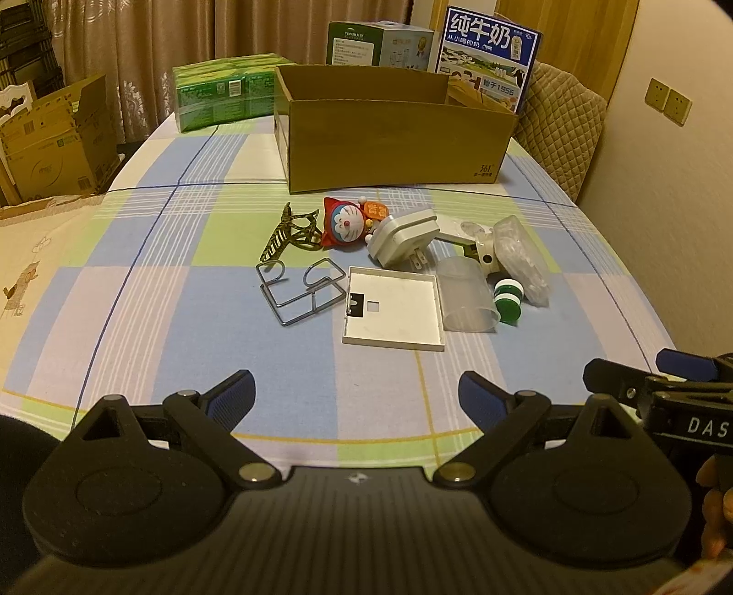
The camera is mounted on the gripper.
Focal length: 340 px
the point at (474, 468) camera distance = 6 cm.
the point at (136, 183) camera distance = 43 cm.
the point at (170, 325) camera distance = 28 cm.
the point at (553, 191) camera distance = 55 cm.
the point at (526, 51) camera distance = 55 cm.
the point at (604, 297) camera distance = 37 cm.
